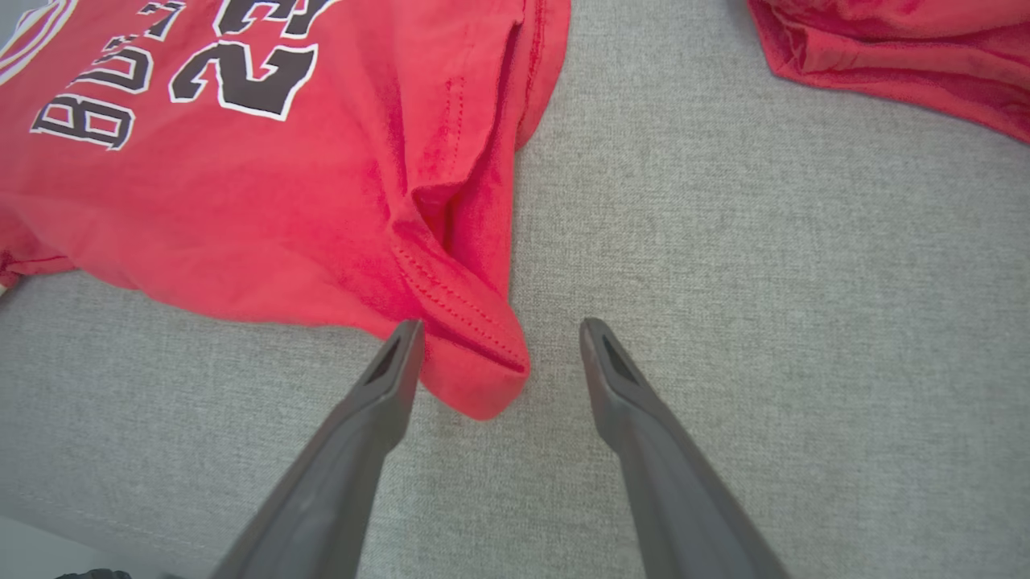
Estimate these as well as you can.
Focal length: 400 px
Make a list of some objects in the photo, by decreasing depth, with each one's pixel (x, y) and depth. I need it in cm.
red cloth: [344, 162], 15.4 cm
black object: [313, 525], 5.7 cm

